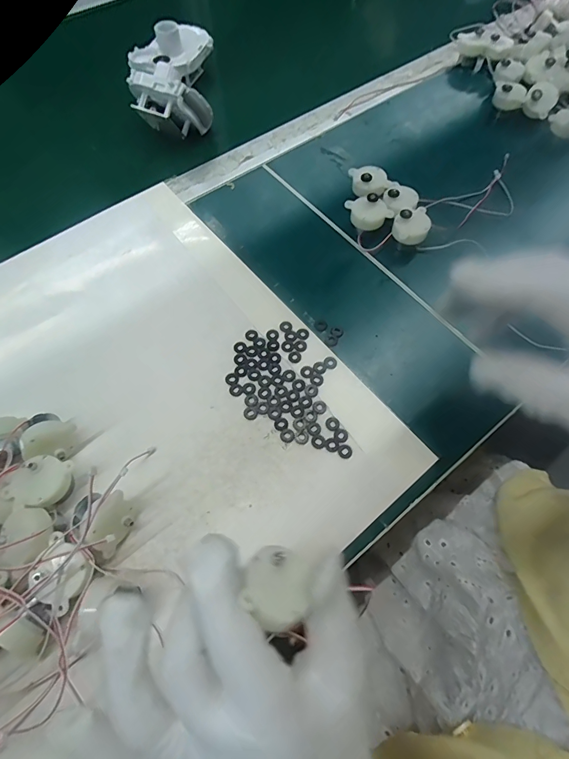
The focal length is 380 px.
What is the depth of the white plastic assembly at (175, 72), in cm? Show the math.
Edges: (169, 20), (169, 132)
True size ≈ 12.9 cm
Size in pixels = 132 − 20 = 112 px
Distance = focal length × true size / size in pixels = 380 × 12.9 / 112 = 43.8 cm
